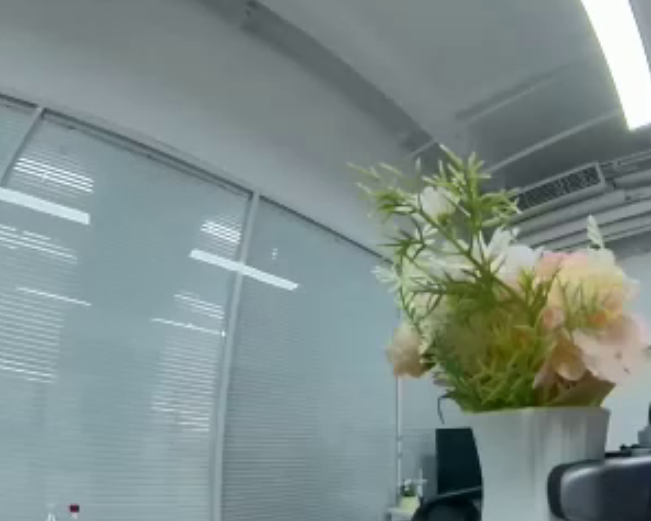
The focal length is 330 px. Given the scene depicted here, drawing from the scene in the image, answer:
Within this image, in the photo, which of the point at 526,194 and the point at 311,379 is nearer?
the point at 311,379

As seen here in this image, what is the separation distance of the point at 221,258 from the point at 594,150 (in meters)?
2.88

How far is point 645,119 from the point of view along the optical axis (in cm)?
132.1

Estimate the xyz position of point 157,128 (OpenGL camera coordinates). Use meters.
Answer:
(-0.812, 0.654, -1.632)

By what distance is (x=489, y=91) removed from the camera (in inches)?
86.48

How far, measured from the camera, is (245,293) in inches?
63.54

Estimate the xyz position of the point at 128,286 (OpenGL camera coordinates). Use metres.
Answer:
(-0.805, -0.071, -1.346)

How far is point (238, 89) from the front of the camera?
2009mm

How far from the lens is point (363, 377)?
1.82 metres

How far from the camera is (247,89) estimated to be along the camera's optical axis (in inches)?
80.77

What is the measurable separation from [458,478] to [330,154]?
220.7 centimetres

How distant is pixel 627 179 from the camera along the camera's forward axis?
1.90 meters

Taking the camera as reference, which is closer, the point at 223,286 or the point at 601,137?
the point at 223,286

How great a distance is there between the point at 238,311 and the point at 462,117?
2119 millimetres

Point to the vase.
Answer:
(531,473)

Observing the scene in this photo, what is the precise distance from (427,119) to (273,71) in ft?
3.61

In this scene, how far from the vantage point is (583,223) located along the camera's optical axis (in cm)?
209.4

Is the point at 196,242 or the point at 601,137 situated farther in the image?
the point at 601,137
